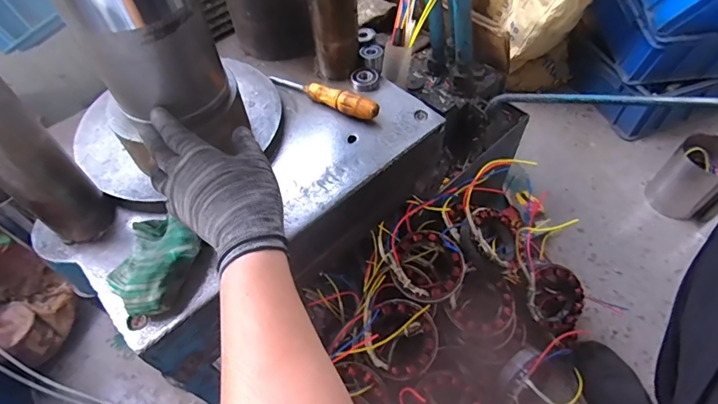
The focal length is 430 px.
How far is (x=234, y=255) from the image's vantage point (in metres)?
0.359

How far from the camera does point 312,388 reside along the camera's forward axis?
0.297 metres

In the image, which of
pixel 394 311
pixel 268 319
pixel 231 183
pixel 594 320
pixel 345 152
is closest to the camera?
pixel 268 319

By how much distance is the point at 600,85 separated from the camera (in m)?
1.157

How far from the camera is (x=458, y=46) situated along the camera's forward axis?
68.1cm

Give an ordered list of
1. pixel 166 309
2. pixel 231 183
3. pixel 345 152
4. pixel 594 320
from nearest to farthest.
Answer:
pixel 231 183
pixel 166 309
pixel 345 152
pixel 594 320

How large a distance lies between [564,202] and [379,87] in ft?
2.164

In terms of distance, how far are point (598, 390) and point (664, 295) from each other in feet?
0.987

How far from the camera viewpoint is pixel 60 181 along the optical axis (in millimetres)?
443

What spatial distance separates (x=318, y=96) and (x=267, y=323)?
1.199 ft

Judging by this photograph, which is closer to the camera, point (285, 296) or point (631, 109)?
point (285, 296)

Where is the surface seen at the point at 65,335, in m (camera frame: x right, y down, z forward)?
(-0.599, 0.273, 0.876)

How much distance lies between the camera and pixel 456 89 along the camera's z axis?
0.742 metres

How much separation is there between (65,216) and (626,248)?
1.051m

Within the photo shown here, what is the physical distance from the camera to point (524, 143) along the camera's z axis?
3.758ft

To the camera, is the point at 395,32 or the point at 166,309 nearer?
the point at 166,309

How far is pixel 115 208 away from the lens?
517 millimetres

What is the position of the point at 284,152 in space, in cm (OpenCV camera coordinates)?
(-9.8, -6.5, 56.4)

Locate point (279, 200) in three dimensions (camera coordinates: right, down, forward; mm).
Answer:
(-73, -1, 391)

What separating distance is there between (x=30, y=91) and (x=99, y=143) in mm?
529

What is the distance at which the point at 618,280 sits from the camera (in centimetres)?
92.4

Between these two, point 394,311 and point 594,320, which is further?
point 594,320

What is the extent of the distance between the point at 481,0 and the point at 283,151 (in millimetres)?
936
